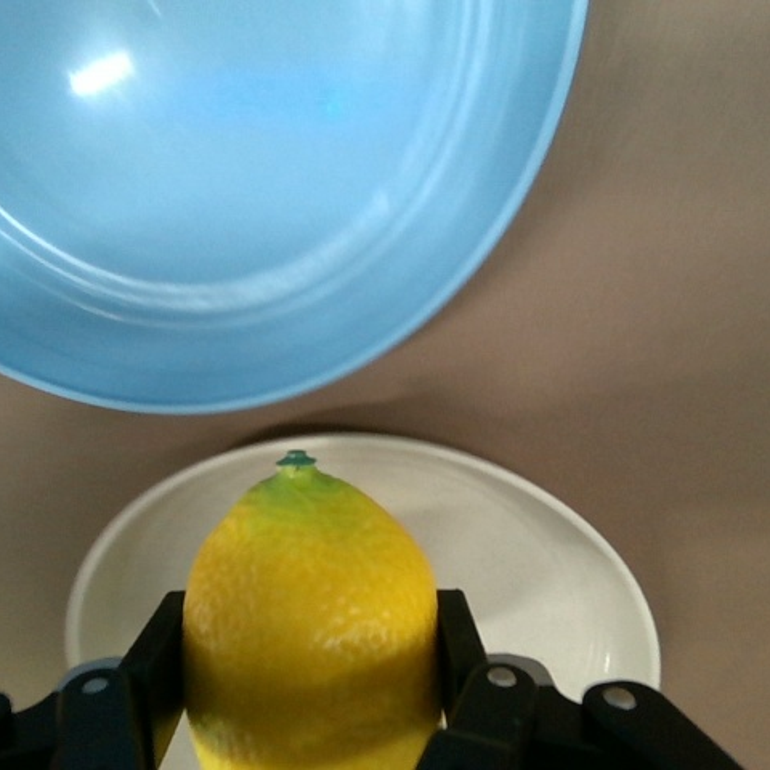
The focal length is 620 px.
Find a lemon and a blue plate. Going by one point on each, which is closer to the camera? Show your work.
Lemon: at (312, 658), depth: about 11.4 cm
Blue plate: at (180, 207), depth: about 16.0 cm
Comparison: 11.4 < 16.0
Closer to the camera: lemon
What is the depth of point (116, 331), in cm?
16.6
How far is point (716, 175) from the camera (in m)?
0.160
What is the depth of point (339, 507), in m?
0.130
